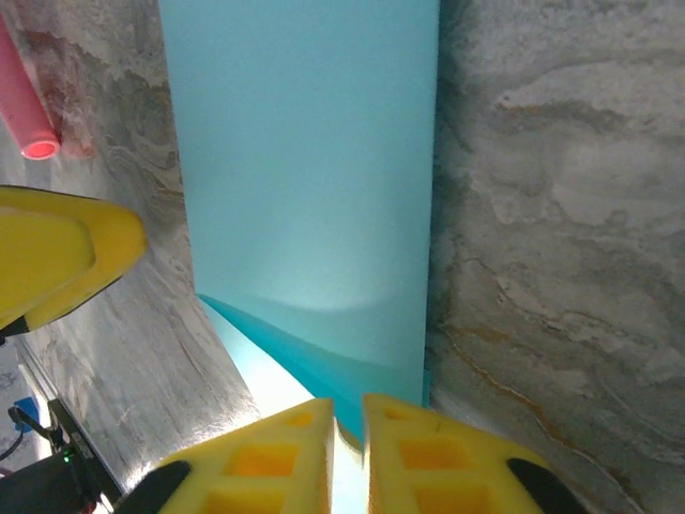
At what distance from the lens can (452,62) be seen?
0.085 m

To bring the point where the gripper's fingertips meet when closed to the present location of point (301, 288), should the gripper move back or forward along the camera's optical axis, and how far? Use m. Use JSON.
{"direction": "forward", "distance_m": 0.032}

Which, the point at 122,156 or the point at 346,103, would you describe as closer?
the point at 346,103

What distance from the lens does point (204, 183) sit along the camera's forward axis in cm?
15.0

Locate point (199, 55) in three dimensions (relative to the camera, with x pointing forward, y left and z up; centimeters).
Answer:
(13.9, 4.8, 6.8)

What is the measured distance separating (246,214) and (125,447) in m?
0.264

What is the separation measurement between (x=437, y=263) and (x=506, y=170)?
0.026m

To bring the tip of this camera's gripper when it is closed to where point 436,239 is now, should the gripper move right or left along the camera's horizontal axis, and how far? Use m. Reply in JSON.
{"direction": "right", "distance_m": 0.020}

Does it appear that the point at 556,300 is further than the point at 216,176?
No

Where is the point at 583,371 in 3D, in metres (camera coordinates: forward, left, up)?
(0.079, -0.046, -0.022)

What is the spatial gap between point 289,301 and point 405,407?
2.26 inches

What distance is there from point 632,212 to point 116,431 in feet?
1.187

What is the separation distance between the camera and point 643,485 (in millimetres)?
76

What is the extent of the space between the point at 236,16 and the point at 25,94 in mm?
228

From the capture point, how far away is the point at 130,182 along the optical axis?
20.8 cm

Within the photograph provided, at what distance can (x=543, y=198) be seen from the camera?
0.078 m

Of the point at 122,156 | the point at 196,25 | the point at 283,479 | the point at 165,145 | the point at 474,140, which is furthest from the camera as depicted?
the point at 122,156

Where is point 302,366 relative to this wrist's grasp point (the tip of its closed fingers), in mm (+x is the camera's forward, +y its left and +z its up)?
(37, 14, 1)

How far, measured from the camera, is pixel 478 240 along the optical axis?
8.8 cm

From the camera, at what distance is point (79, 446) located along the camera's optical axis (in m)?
0.397

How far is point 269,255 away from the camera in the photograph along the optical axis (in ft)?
0.435

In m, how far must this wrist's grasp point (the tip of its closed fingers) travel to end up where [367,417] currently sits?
0.015

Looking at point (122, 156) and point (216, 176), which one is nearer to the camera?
point (216, 176)

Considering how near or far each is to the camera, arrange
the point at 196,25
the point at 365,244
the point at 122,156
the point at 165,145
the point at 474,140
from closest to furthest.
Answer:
1. the point at 474,140
2. the point at 365,244
3. the point at 196,25
4. the point at 165,145
5. the point at 122,156

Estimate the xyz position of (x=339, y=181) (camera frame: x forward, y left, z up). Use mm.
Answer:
(108, 1, 20)

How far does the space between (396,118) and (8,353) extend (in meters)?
0.731

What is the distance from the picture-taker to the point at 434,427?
74 millimetres
